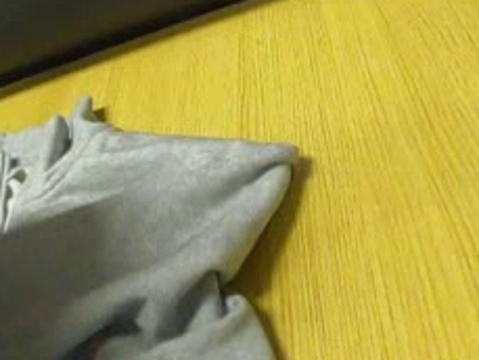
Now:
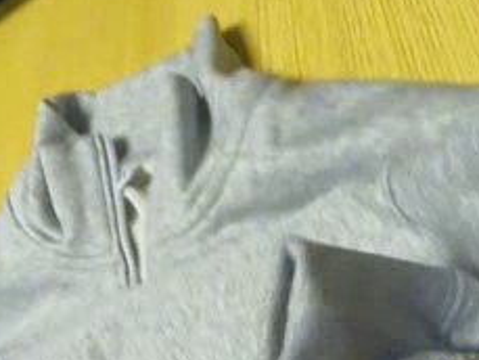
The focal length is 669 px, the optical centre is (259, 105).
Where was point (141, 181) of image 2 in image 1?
[20, 176]
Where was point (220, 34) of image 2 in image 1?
[91, 109]
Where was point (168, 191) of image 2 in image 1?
[36, 178]
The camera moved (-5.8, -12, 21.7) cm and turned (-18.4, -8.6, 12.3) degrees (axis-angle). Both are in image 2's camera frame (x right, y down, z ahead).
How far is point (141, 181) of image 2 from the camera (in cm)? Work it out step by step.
Match in image 1: (20, 176)
Lens distortion: too large to triangulate
Depth ≈ 34.3 cm
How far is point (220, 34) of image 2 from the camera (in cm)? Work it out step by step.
Match in image 1: (91, 109)
Lens distortion: too large to triangulate
Depth ≈ 36.8 cm
